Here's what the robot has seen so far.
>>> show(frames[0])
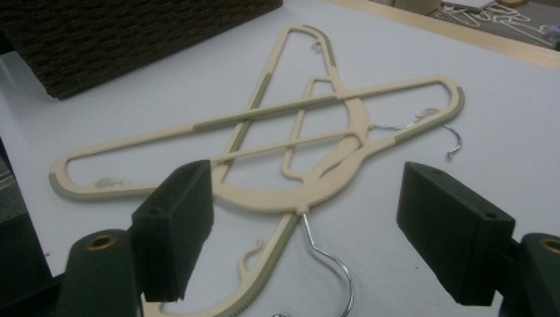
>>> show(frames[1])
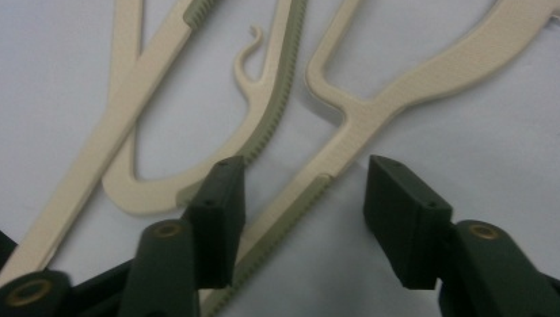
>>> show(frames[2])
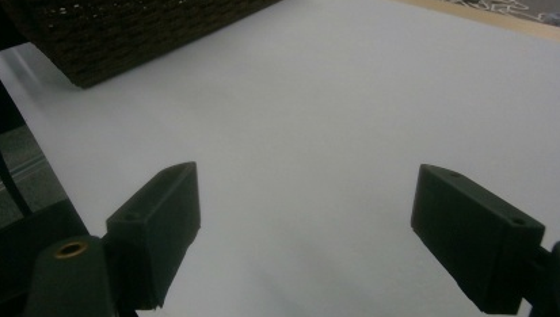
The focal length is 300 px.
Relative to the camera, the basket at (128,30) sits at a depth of 34.3 cm.
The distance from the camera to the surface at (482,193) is 7.8 cm.
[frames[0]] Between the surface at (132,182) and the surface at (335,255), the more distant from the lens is the surface at (132,182).
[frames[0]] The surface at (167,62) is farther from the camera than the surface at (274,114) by 8.7 cm.
